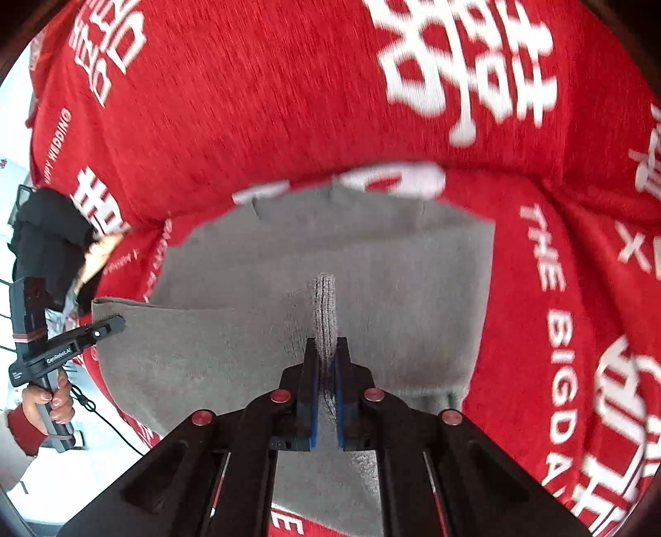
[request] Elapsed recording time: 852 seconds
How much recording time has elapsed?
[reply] 852 seconds
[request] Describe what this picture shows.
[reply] A black two-jawed gripper pinches a grey knitted garment lying on red fabric with white lettering, while a hand holds a black device at the left.
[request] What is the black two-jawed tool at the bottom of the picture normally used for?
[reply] Gripping and picking up objects
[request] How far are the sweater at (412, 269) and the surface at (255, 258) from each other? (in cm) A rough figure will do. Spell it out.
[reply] Nineteen centimetres
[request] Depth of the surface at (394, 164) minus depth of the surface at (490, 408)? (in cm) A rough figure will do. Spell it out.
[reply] Twelve centimetres
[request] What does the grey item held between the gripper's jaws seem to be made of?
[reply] It seems to be made of a soft knitted fabric.
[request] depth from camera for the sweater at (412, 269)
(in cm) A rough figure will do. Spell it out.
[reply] Twenty-two centimetres
